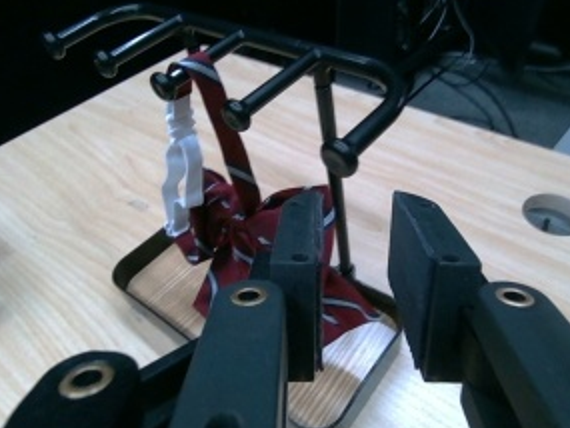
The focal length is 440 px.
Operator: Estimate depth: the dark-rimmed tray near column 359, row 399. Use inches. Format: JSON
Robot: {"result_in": 9.4}
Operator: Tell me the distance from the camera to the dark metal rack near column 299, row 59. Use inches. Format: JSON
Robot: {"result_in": 6.9}
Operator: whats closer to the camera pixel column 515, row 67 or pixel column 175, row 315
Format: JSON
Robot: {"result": "pixel column 175, row 315"}
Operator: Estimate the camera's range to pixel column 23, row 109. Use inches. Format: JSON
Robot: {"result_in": 38.4}
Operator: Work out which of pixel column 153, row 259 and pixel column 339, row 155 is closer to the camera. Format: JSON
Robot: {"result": "pixel column 339, row 155"}
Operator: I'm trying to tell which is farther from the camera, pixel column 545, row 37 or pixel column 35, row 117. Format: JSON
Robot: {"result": "pixel column 545, row 37"}
